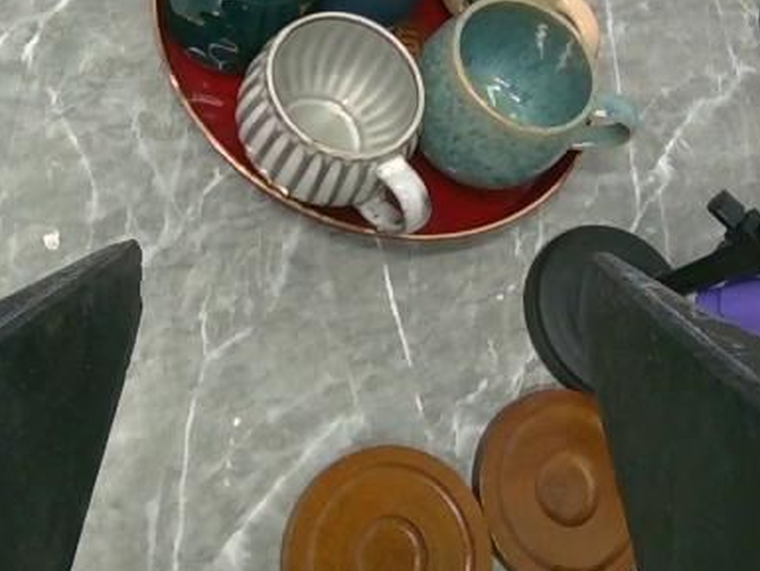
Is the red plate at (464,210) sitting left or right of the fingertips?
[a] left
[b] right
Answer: b
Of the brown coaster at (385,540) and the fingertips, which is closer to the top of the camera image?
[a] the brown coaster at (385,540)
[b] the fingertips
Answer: b
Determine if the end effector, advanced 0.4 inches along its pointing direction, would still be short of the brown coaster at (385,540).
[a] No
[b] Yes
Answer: b
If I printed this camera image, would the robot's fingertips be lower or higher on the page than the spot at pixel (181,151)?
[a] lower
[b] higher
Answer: a
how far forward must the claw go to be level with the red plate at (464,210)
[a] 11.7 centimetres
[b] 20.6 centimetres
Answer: b
